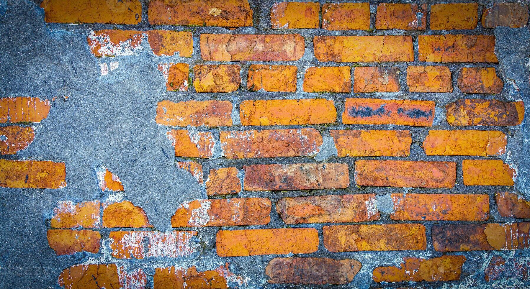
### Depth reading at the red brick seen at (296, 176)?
Looks like 0.833 m.

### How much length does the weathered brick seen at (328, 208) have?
close to 0.230 m

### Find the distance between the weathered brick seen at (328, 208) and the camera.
It's about 0.838 m away.

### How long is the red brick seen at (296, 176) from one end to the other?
It's 0.235 m long.

